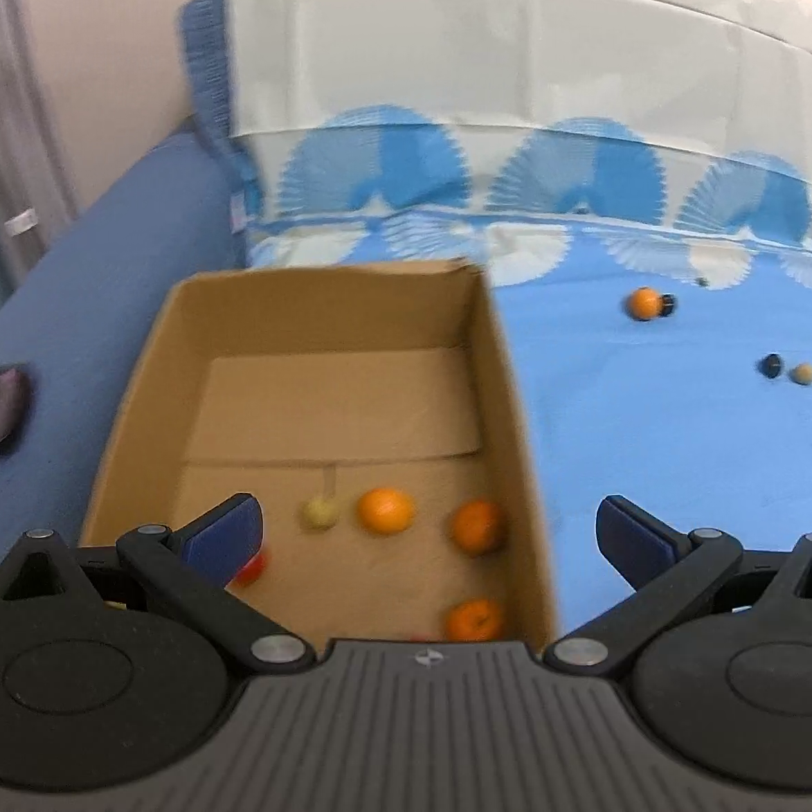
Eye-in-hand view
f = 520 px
**Question:** How broad is the orange fruit located at x=387, y=510?
**Answer:** 4.3 cm or so.

**Question:** Tell me the distance from the viewpoint to the blue cloth located at x=75, y=322.
**Answer:** It's about 37.0 cm away.

